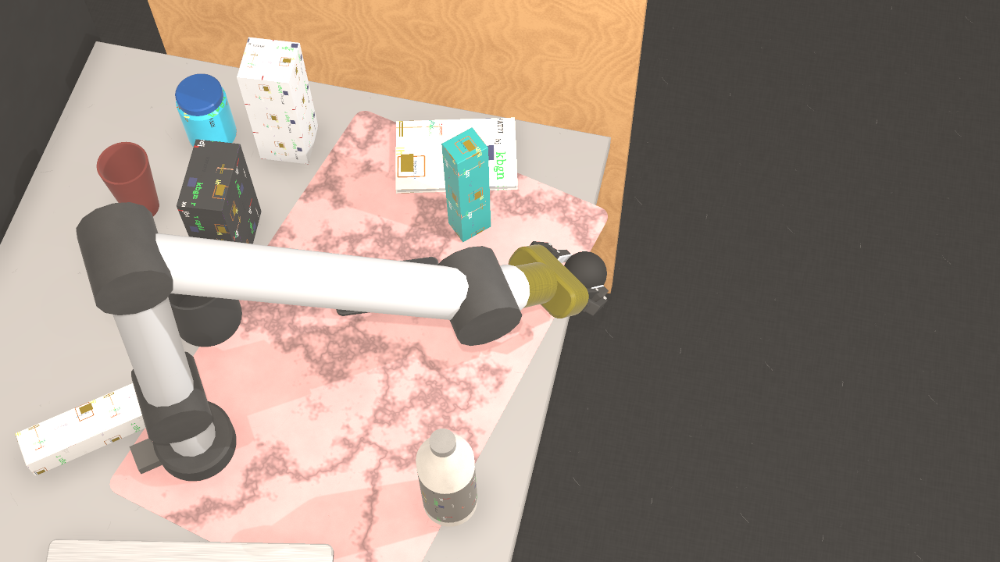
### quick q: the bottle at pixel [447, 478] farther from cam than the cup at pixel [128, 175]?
No.

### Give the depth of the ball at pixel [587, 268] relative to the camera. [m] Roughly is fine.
1.7

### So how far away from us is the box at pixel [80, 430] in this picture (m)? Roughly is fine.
1.7

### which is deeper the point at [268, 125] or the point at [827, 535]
point at [827, 535]

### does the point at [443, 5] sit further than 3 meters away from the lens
No.

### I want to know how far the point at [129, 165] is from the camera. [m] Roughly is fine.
1.9

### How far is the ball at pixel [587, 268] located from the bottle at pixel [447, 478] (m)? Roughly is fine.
0.3

